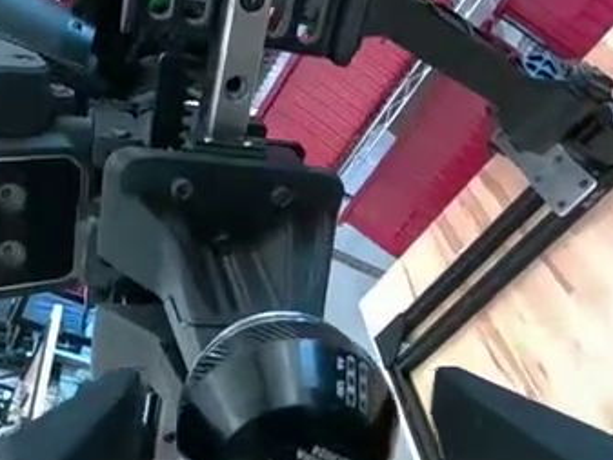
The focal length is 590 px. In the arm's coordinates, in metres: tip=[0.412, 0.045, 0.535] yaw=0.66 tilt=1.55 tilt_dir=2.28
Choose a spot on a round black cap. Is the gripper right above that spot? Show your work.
Round black cap: pixel (286, 431)
Spot straight below the gripper: (293, 398)
Offset right in the picture ≈ -0.002 m
Offset up in the picture ≈ -0.007 m
Picture right, in the arm's axes = (cos(yaw), sin(yaw)) = (cos(0.66), sin(0.66)) = (0.790, 0.613)
Picture up, in the arm's axes = (-sin(yaw), cos(yaw)) = (-0.613, 0.790)
Move = offset right × picture right + offset up × picture up = -0.002 × (0.790, 0.613) + (-0.007) × (-0.613, 0.790) = (0.003, -0.007) m
New position = tip + move = (0.412, 0.045) + (0.003, -0.007) = (0.415, 0.038) m
Length of the move = √(0.003² + (-0.007)²) = 0.008 m
Lined up (within 0.02 m)? 0.008 < 0.02, so yes
